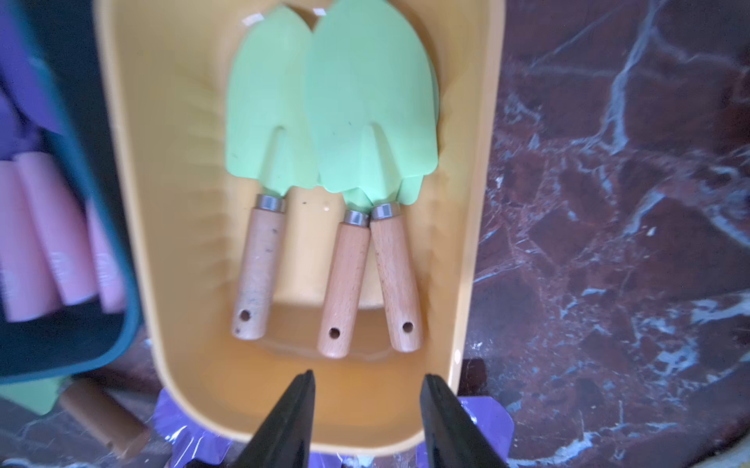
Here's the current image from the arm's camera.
gripper-frame offset to the bright green shovel near (269, 145)? (in mm) -> You'd move 64 millimetres to the left, 60 millimetres up and 113 millimetres forward.
Q: in the gripper's own frame, how should the end effector translate to align with the yellow box near (168, 43)? (in mm) -> 100 millimetres to the left and 109 millimetres up, roughly.
How far from the camera would you say the yellow box near (168, 43) is? (in mm) -> The yellow box near (168, 43) sits about 131 millimetres away.
